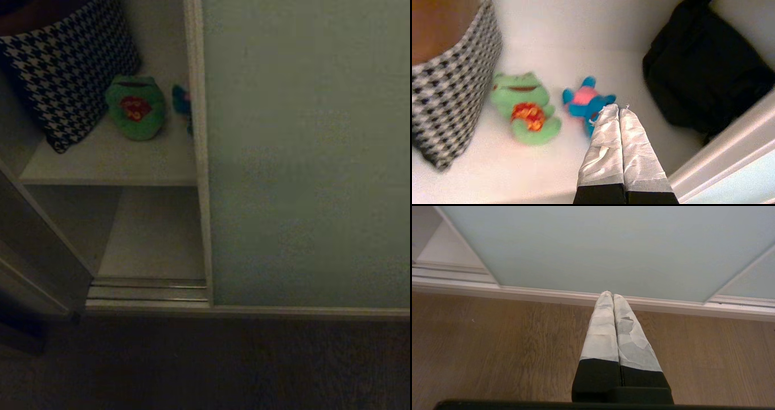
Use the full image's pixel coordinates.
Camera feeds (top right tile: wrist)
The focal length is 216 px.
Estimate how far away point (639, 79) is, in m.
0.75
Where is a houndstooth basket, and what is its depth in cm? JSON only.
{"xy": [440, 99], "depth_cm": 31.3}
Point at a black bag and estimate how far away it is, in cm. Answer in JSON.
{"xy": [702, 69], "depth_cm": 59.0}
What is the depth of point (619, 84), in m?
0.71
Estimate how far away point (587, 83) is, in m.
0.59
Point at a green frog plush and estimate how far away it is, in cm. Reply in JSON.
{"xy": [526, 107], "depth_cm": 47.1}
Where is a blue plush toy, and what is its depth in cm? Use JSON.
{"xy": [586, 102], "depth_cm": 52.0}
